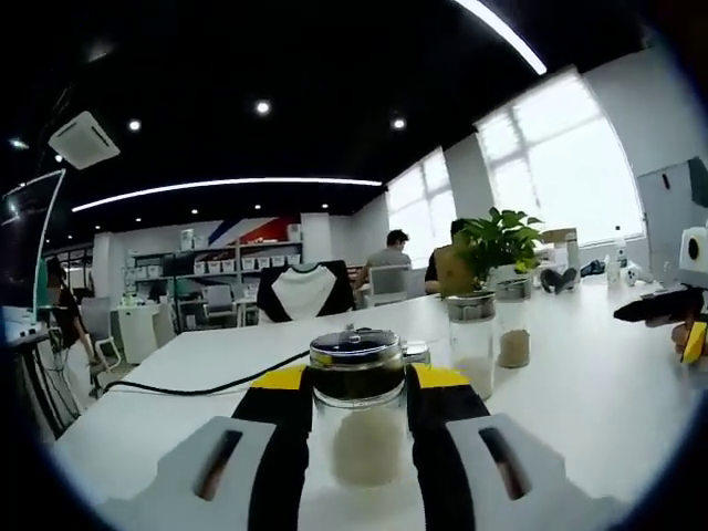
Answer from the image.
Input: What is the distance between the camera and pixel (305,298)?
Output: 108.3 centimeters.
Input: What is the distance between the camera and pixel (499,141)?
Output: 214.9 centimeters.
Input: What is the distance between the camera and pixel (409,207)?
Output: 388.8 centimeters.
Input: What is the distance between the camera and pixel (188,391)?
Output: 24.2 centimeters.
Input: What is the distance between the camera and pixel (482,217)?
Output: 253.6 centimeters.
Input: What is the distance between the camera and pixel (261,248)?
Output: 465.4 centimeters.
